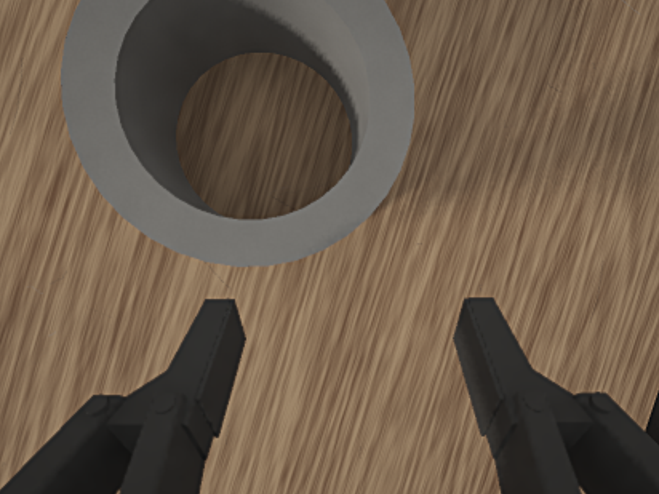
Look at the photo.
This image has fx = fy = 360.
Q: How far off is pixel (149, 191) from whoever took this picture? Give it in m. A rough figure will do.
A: about 0.11 m
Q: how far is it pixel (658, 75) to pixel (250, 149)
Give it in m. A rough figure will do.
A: about 0.20 m
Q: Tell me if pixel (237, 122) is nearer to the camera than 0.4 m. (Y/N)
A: Y
